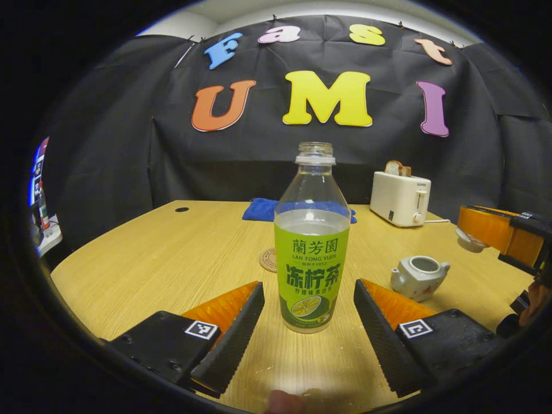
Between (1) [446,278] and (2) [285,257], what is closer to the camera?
(2) [285,257]

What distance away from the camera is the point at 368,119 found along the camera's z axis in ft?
1.712

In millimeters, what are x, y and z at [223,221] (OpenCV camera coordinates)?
(-142, 44, 479)

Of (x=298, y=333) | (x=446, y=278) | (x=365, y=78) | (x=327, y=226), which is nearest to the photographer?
(x=327, y=226)

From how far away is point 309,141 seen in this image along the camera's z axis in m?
0.589

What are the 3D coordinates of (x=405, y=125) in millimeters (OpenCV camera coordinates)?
(460, -355, 479)

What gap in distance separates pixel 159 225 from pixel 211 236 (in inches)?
7.85

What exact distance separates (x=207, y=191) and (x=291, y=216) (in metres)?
0.659

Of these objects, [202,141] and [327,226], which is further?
[202,141]

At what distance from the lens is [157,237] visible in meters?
0.367

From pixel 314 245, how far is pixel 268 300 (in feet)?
0.473

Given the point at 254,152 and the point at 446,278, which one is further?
the point at 254,152

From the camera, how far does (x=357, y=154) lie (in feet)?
1.854

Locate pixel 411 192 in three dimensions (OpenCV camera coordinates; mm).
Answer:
(333, -42, 359)

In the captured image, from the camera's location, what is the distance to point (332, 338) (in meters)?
0.132

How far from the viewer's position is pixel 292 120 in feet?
1.906

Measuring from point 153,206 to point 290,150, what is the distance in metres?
0.676

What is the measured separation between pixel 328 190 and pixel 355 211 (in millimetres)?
491

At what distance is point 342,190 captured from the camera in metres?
0.619

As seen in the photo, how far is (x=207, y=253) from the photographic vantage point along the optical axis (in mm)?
315

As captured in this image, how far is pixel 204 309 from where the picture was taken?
9.6 centimetres

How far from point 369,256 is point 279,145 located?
1.646 ft

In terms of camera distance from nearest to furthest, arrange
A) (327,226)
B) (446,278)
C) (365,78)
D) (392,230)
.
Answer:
(327,226)
(446,278)
(392,230)
(365,78)
